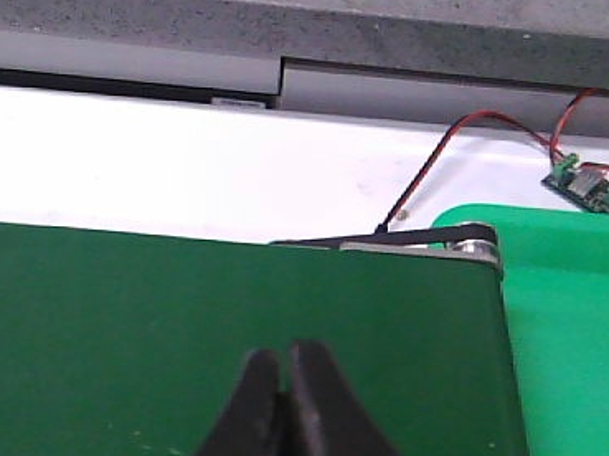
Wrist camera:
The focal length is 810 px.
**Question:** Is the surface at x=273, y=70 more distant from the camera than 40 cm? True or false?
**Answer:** True

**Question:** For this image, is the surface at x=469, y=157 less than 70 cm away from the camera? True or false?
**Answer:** True

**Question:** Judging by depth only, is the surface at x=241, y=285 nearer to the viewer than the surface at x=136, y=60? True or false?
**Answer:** True

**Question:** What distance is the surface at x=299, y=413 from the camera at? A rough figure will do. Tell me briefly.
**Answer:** Roughly 9 cm from the viewpoint.

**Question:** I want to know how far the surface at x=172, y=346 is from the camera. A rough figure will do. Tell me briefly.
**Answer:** Roughly 35 cm from the viewpoint.

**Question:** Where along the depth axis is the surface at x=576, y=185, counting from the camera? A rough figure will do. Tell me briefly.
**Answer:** 53 cm.

